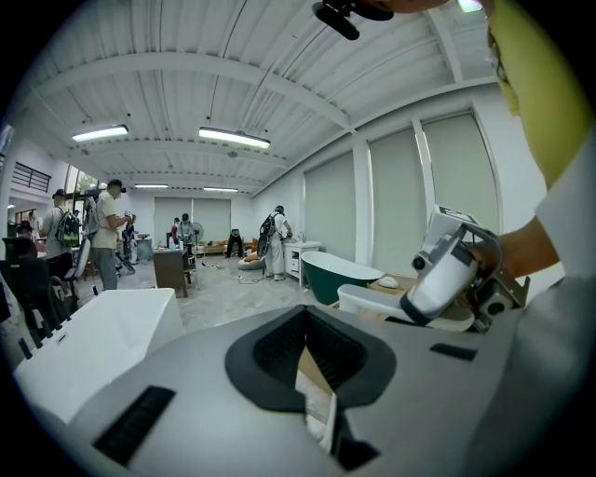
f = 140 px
For the spot at x=413, y=166 versus the spot at x=393, y=169, closer to the camera is the spot at x=413, y=166.
Between the spot at x=337, y=255 and the spot at x=257, y=142, the one lying at greater depth is the spot at x=337, y=255.
The spot at x=199, y=299 sits 1.78 m from the camera.
